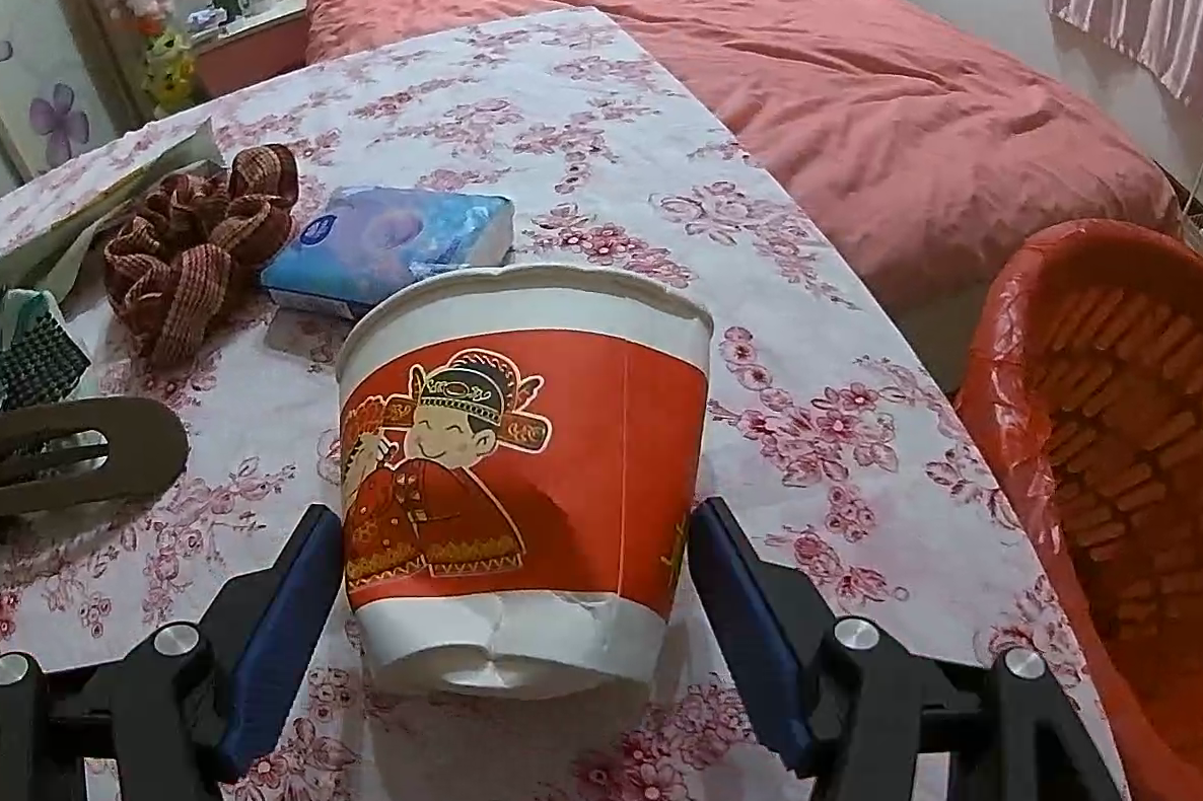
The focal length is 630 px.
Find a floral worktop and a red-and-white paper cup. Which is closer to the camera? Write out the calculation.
Floral worktop: at (815, 425), depth ≈ 14.8 cm
Red-and-white paper cup: at (525, 481), depth ≈ 9.9 cm
Comparison: 9.9 < 14.8
Answer: red-and-white paper cup
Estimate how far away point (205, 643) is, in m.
0.067
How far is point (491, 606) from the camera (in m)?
0.092
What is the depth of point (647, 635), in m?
0.092
